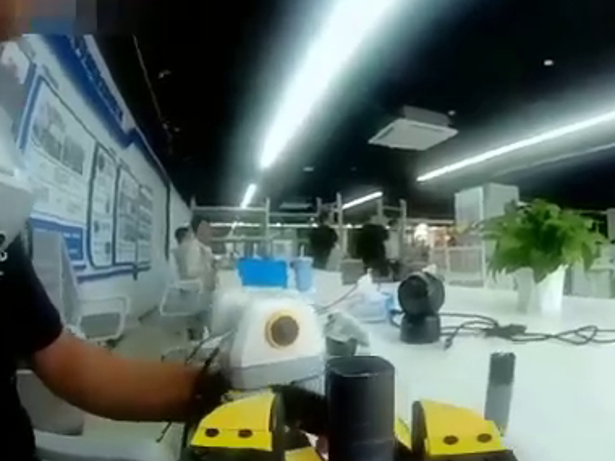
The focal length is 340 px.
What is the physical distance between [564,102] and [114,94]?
472.6 cm

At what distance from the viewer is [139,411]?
29.8 cm

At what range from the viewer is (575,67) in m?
2.220

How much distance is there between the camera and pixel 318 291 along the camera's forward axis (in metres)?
1.519

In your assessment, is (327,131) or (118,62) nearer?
(118,62)

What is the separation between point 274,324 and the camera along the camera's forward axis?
0.238 m

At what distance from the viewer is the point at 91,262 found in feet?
8.221

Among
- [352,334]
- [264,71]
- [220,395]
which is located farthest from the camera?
[264,71]

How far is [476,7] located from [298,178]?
4.250 meters

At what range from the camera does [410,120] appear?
12.342 ft

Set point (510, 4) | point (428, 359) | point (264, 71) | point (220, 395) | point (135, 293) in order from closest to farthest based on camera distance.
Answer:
point (220, 395) < point (428, 359) < point (510, 4) < point (264, 71) < point (135, 293)

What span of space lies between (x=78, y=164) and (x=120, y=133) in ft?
3.472

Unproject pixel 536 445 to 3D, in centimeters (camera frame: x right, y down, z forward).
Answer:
(19.2, 19.2, 20.4)

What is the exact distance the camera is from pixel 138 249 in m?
4.000

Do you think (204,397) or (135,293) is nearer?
(204,397)

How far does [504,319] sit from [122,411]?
0.825 meters

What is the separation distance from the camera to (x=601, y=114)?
2.646m

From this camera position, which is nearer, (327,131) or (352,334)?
(352,334)

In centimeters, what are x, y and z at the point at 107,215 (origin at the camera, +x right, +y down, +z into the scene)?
(-195.6, -14.6, 291.1)

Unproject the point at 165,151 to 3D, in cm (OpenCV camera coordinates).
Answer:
(-223.2, -121.6, 490.7)

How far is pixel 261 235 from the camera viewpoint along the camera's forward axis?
558.5 cm

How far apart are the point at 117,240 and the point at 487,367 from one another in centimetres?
359.7

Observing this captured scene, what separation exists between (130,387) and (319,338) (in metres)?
0.222
